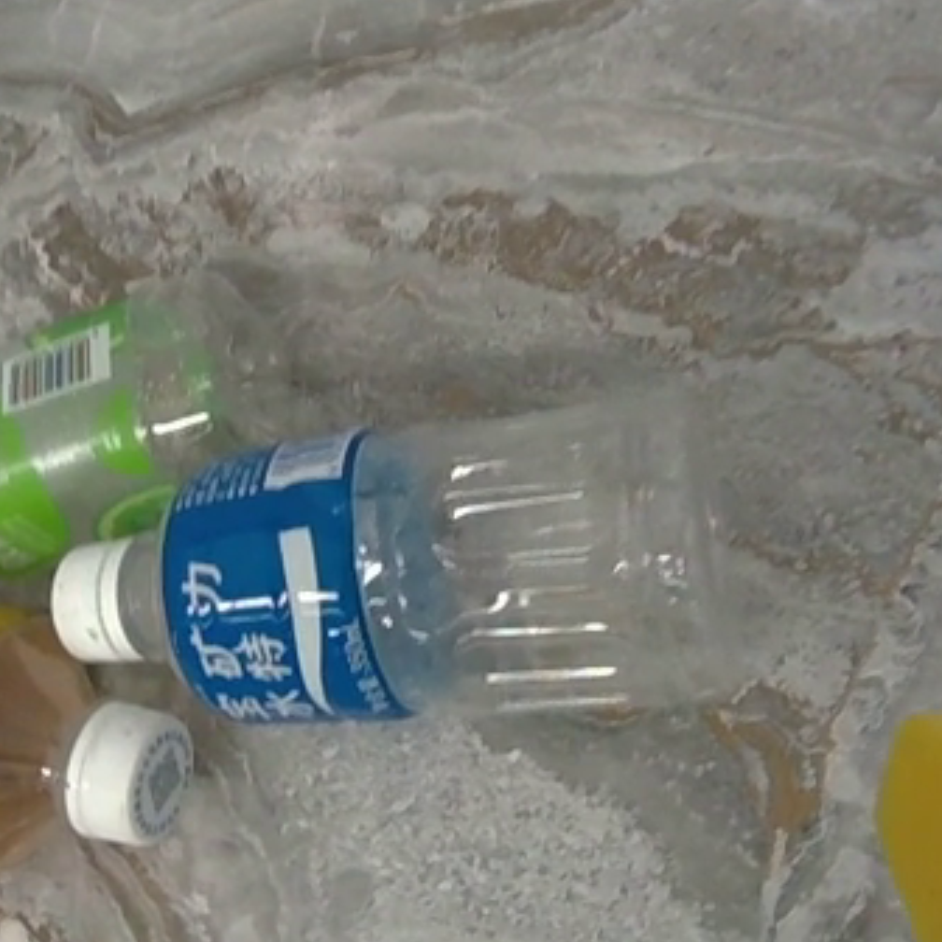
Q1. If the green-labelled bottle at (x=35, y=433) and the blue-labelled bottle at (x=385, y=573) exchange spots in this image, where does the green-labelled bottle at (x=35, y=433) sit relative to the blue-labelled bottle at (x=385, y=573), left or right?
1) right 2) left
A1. 1) right

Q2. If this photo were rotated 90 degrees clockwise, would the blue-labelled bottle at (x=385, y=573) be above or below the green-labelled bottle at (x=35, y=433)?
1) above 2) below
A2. 2) below

